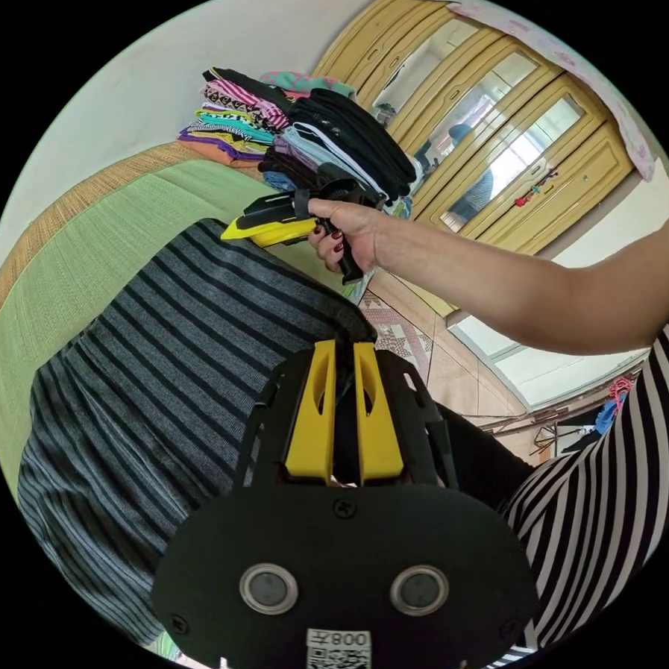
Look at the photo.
What's the z-distance of pixel (520, 249) from the camera in centimeters? Number only. Answer: 106.5
Taking 70 centimeters as the threshold, is pixel (456, 345) beyond it from the camera? Write 1 for yes and 0 for no. Answer: 1
Does pixel (289, 445) lie farther from the camera than pixel (491, 225)? Write 1 for yes and 0 for no. Answer: 0
From the camera's viewpoint, is pixel (465, 333) closer in than pixel (284, 462)? Write 1 for yes and 0 for no. Answer: 0
what is distance of pixel (316, 432) to the camera
I need it in centimeters. Number only. Answer: 7.2
